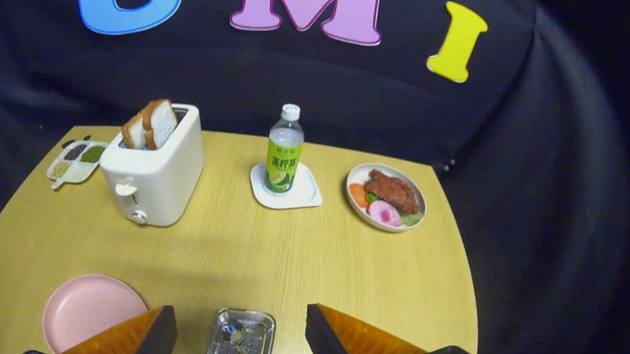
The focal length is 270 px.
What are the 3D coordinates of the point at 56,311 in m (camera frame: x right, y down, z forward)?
(-0.399, 0.241, 0.220)

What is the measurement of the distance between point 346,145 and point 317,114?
0.15 m

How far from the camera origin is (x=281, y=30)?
22.17 inches

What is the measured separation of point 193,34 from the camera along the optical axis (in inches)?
20.92

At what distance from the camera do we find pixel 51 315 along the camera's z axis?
209 millimetres

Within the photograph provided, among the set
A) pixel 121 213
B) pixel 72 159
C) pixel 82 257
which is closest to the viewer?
pixel 82 257

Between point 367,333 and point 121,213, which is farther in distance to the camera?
point 121,213

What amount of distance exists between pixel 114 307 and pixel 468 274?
2.319 feet

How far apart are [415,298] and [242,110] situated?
2.229 ft

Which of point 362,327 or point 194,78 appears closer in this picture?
point 362,327

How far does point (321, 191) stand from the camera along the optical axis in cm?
59.9

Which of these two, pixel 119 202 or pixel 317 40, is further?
pixel 317 40

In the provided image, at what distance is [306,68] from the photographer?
2.123ft

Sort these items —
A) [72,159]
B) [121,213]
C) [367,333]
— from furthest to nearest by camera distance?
[72,159], [121,213], [367,333]

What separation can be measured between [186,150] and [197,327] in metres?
0.35

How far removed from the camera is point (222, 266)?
0.40 meters

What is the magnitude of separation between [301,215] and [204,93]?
1.522ft

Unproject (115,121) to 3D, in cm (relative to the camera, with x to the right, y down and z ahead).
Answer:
(-61.7, -23.2, 67.3)

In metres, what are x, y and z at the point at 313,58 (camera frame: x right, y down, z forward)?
(0.016, -0.347, 0.629)

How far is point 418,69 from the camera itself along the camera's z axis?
0.66 metres

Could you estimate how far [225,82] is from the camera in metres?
0.65

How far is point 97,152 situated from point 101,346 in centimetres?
69.5

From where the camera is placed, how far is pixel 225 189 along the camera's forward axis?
0.55m
